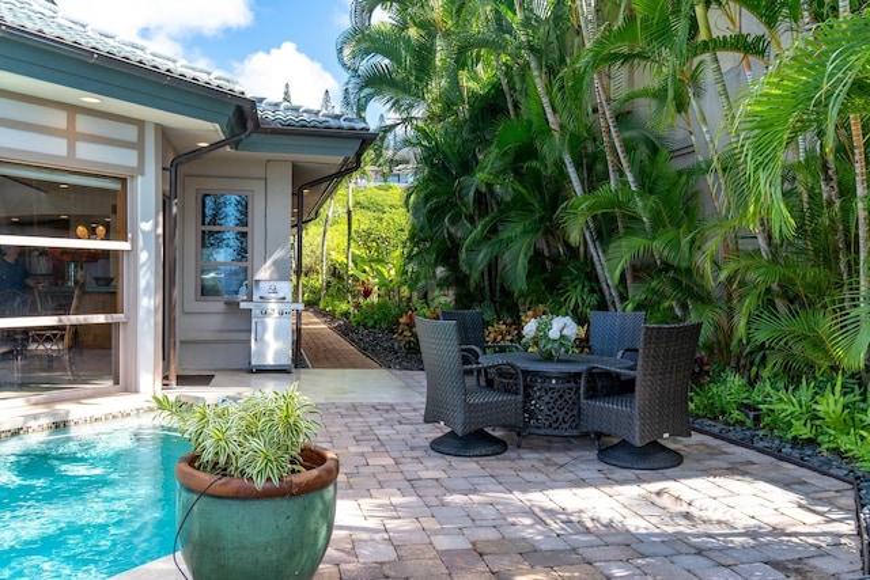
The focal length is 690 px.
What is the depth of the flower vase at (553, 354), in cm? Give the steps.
Edges: (538, 354), (565, 352)
Real span ≈ 23.1 cm
Span in pixels = sqrt((565 - 538)^2 + (354 - 352)^2) = 27 px
Depth = focal length * real span / span in pixels = 690 * 23.1 / 27 = 590.3 cm
